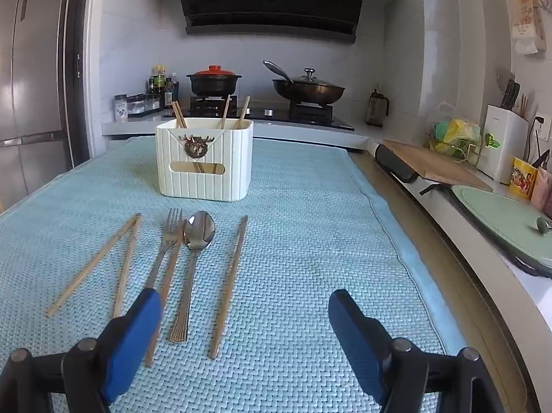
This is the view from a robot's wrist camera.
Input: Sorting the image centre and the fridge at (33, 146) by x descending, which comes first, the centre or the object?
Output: The centre.
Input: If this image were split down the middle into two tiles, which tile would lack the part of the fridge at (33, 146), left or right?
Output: Right.
